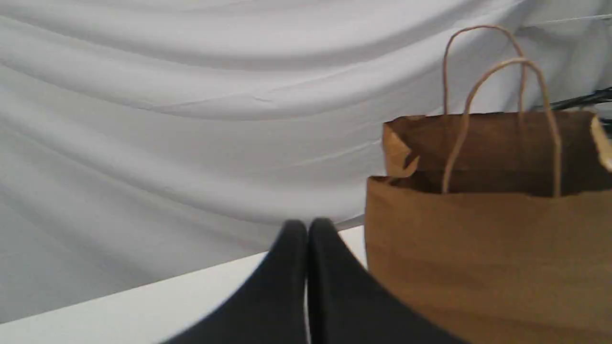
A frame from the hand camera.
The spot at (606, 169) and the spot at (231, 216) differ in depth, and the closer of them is the spot at (606, 169).
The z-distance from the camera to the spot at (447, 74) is 1.3 m.
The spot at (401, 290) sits 0.4 m from the camera.
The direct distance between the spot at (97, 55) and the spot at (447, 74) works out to 1.0 m.
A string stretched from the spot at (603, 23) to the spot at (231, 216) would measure 1.3 m.
